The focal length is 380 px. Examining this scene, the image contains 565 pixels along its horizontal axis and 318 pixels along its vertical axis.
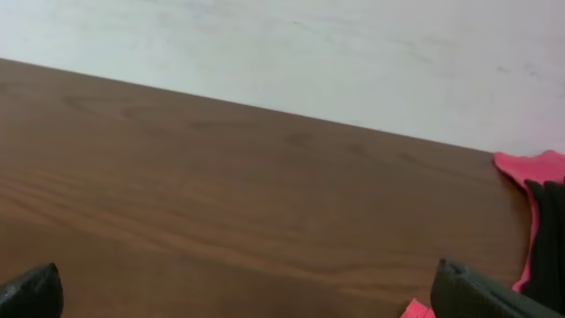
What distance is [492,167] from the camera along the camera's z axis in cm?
60.0

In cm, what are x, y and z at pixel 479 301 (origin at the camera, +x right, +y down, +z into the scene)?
(4.0, 2.9, 8.2)

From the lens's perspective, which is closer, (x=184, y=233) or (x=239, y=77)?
(x=184, y=233)

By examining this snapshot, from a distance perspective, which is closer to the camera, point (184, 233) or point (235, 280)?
point (235, 280)

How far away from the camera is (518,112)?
0.58 meters

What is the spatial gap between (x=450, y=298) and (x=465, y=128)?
22.40 inches

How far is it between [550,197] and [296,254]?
36.5 cm

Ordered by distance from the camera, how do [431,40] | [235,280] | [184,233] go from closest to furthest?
[235,280] < [184,233] < [431,40]

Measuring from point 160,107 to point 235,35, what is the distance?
0.16 metres

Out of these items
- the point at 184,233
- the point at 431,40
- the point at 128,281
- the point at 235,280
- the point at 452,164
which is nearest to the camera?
the point at 128,281

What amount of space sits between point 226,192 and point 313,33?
0.28 m

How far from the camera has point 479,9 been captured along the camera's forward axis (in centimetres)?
51.8

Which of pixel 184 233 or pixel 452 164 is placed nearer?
pixel 184 233

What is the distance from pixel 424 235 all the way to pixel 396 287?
94mm

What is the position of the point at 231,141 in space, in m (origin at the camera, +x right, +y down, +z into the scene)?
(-0.071, -0.024, 0.514)

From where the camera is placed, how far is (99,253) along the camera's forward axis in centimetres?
30.4

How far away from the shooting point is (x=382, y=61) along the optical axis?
559mm

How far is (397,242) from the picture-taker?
1.310 feet

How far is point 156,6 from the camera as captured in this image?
1.785 ft

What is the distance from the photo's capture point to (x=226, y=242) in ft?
1.14

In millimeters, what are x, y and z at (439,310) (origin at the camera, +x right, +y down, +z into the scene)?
(38, 37, 98)

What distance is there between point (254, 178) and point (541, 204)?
0.36 m

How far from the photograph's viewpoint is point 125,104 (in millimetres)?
546
